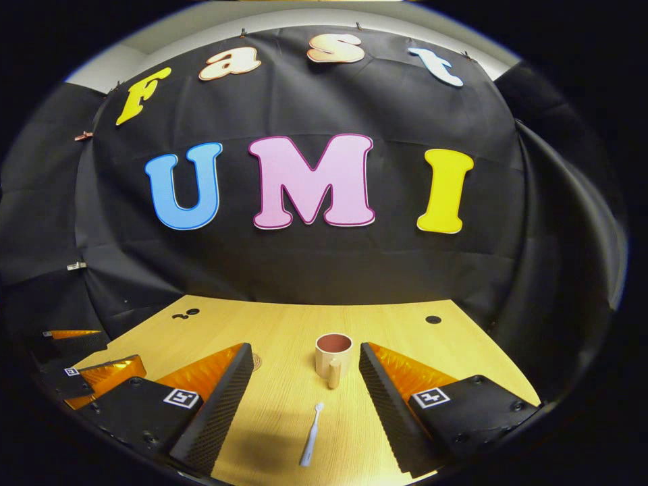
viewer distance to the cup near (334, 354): 14.5 inches
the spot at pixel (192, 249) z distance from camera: 27.4 inches
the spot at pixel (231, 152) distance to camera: 22.3 inches
